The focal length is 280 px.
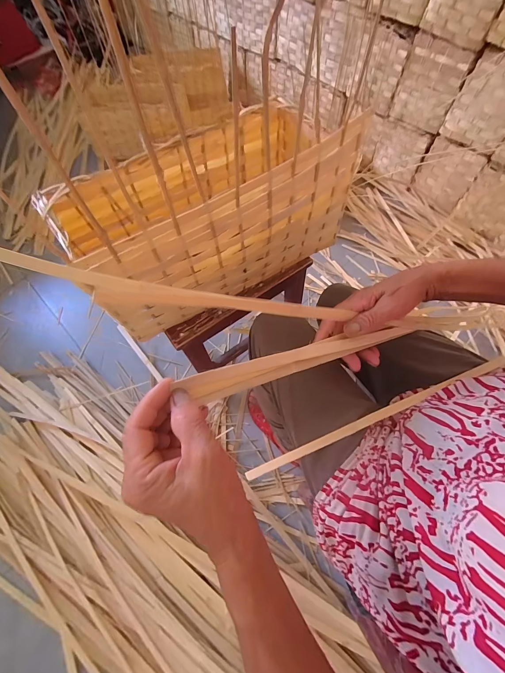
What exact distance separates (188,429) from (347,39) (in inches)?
52.14

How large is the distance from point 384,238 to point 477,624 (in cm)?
105.2

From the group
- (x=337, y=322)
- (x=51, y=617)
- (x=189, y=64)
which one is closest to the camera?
(x=337, y=322)

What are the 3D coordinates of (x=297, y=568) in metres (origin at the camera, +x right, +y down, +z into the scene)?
(0.104, 0.531, 0.650)

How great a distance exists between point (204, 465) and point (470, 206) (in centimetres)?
122.8

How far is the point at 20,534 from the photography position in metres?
0.701

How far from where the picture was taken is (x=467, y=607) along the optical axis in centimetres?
20.8

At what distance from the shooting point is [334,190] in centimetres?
42.6

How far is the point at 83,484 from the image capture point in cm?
71.8

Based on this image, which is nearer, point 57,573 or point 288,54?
point 57,573

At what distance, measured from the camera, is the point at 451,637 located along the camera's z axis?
0.197 metres

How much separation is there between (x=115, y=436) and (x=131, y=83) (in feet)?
4.479

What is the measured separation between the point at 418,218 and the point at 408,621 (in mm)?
1144

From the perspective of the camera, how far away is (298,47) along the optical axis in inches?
44.83

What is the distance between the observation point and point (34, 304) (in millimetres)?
1018

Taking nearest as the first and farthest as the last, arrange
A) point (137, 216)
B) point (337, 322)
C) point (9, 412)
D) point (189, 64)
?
point (337, 322) → point (137, 216) → point (9, 412) → point (189, 64)

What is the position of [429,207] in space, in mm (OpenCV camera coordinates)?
(685, -499, 1099)

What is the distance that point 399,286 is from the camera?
340 mm

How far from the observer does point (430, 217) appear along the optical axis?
1.056 metres

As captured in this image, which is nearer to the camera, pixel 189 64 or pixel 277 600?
pixel 277 600

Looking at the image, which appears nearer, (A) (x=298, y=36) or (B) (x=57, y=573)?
(B) (x=57, y=573)

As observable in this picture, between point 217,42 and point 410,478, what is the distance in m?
1.985

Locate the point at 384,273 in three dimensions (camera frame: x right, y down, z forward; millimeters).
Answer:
(456, -220, 985)
